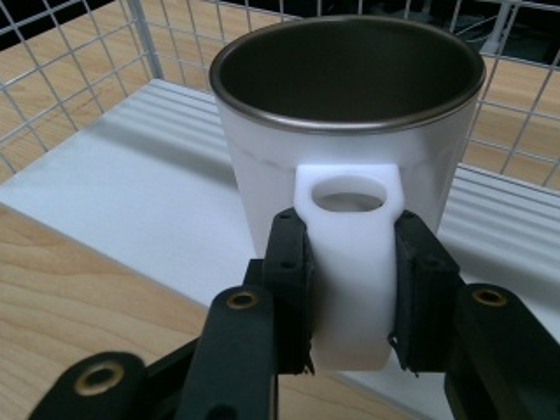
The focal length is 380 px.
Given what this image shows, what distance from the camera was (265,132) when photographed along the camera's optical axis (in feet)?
0.32

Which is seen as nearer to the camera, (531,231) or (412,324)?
(412,324)

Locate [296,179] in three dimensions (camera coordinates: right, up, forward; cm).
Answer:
(0.4, 0.8, 9.6)

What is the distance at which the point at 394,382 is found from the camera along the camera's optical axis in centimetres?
15.3

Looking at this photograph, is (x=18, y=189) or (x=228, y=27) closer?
(x=18, y=189)

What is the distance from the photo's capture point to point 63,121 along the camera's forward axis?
0.32 metres

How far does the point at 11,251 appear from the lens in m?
0.24

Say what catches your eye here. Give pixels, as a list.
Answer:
- wire rack [48, 60]

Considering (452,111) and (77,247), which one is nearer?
(452,111)

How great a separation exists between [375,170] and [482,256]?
0.13m

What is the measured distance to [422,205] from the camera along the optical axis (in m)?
0.13

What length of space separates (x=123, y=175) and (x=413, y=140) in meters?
0.21

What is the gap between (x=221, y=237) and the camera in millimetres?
212

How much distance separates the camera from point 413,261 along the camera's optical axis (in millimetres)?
71

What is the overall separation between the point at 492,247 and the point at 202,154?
0.612 feet

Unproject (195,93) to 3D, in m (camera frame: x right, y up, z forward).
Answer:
(-0.067, 0.093, 0.311)

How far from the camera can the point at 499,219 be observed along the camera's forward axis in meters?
0.20

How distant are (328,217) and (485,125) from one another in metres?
0.25
